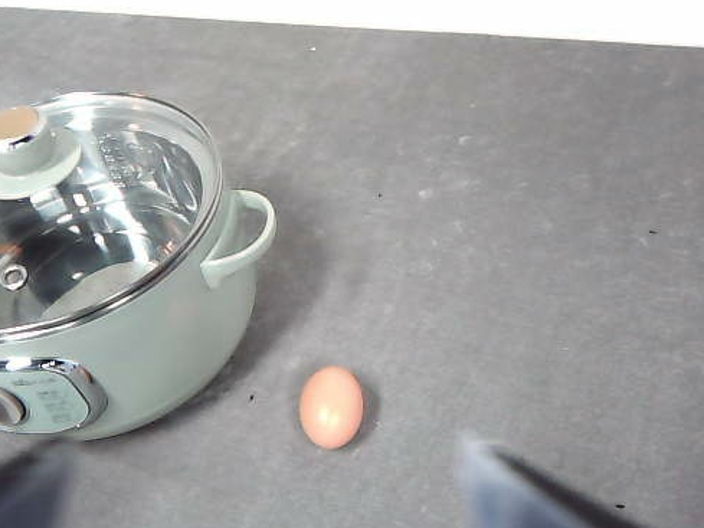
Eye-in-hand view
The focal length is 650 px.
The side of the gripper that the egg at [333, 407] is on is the right.
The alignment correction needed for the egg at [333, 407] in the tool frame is 3.5 cm right and 12.9 cm down.
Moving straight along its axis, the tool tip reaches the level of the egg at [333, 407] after 25.7 cm.
